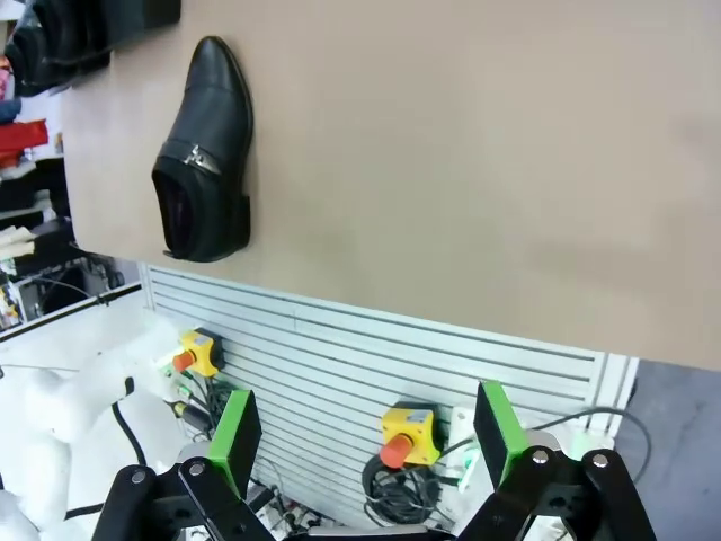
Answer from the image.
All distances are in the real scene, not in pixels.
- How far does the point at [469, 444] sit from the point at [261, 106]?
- 52.8 cm
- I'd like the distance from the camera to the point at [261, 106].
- It's roughly 42.7 cm from the lens.
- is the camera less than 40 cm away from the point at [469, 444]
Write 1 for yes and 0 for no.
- 0
